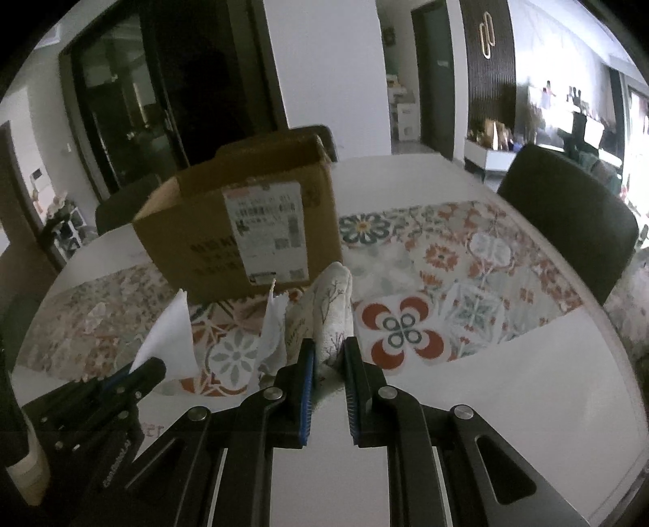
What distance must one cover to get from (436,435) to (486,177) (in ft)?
8.491

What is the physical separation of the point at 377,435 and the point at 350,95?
4.977 feet

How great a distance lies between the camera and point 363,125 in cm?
126.1

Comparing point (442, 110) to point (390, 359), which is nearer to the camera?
point (390, 359)

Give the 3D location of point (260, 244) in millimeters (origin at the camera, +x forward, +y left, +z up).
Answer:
(261, 73, 38)

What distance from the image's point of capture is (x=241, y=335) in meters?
0.277

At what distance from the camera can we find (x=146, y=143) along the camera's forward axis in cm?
119.4

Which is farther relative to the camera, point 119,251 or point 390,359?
point 119,251

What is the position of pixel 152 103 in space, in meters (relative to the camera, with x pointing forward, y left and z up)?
(1.013, 1.141, 1.139)

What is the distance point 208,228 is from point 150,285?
0.253m

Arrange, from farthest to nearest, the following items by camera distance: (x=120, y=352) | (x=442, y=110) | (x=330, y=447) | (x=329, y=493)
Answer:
(x=442, y=110) → (x=120, y=352) → (x=330, y=447) → (x=329, y=493)

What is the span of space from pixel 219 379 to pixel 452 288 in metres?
0.292

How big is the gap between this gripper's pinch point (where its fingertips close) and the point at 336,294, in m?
0.029

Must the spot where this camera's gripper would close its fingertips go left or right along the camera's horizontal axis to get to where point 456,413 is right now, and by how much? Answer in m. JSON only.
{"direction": "right", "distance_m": 0.037}

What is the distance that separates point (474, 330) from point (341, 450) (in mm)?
184

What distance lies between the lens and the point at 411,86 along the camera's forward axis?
2.598m

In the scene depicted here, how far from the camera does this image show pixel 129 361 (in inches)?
10.23

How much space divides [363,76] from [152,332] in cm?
150.6

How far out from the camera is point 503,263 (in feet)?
0.974

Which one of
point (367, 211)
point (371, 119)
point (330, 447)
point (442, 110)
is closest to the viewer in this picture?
point (330, 447)

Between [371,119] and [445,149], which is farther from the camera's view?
[445,149]

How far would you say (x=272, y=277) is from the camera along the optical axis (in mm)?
298

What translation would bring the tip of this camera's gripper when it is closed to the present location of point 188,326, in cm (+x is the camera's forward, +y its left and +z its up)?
(4.0, 10.8, 0.0)

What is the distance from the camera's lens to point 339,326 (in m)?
0.117

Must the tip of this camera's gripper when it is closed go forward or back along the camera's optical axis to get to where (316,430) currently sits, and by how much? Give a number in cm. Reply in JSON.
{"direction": "forward", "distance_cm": 6.3}

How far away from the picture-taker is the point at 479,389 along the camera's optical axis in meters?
0.191

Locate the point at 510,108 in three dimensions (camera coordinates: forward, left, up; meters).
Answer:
(1.658, -1.958, 1.836)
